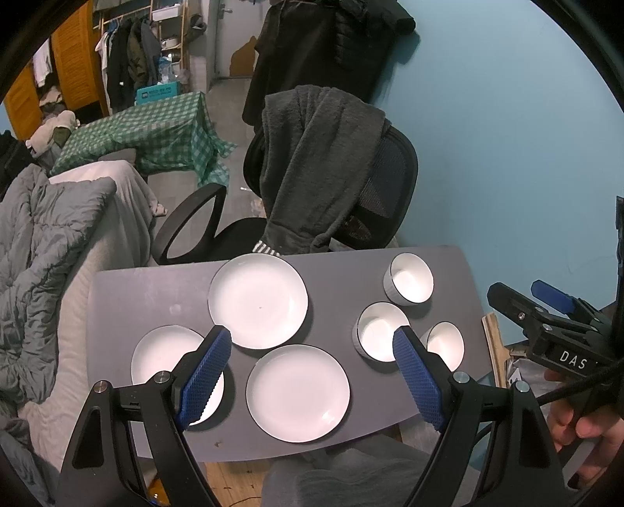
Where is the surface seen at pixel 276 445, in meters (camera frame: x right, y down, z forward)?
(-0.055, 0.293, 0.301)

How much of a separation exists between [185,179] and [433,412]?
154.1cm

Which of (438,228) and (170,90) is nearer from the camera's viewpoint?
(438,228)

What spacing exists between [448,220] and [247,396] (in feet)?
2.136

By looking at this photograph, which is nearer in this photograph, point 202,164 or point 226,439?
point 226,439

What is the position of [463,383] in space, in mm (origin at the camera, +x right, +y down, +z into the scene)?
(53, 42, 64)

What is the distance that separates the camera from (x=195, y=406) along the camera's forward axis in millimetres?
67

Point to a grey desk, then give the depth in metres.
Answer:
[128, 296], 0.346 metres

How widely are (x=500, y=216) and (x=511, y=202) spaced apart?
0.047 metres

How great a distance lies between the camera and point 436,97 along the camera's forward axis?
20.12 inches

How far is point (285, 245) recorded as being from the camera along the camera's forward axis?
668mm

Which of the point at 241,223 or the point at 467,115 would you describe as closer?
the point at 467,115

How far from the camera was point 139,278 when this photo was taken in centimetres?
36.5

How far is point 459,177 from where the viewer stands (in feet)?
1.719

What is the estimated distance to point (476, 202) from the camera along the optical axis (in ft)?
1.587

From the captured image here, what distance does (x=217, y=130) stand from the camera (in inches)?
58.69

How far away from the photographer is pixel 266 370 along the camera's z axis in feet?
1.105

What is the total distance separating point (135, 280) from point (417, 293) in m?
0.551

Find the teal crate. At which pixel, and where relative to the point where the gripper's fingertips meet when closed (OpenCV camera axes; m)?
[159,93], offset (-1.080, -1.250, 0.983)
